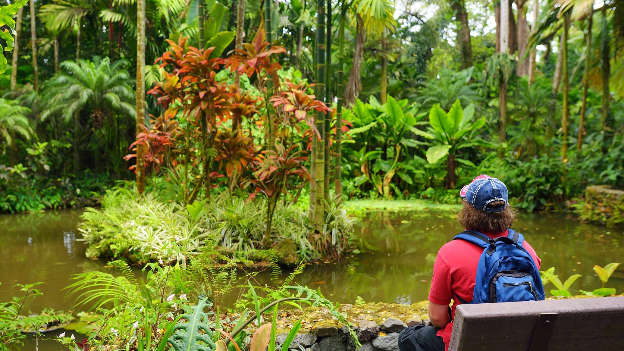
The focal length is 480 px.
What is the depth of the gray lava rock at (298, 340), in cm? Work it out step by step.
Endpoints: (275, 341), (316, 339)
Real size ≈ 24.4 cm
Size in the image = √((316 - 275)² + (341 - 339)²) = 41 px
Depth = focal length · real size / size in the image = 480 · 24.4 / 41 = 285.7 cm
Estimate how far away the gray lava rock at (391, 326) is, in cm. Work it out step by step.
Endpoints: (379, 325), (406, 326)
Real size ≈ 17.1 cm
Size in the image = √((406 - 379)² + (326 - 325)²) = 27 px
Depth = focal length · real size / size in the image = 480 · 17.1 / 27 = 304.0 cm
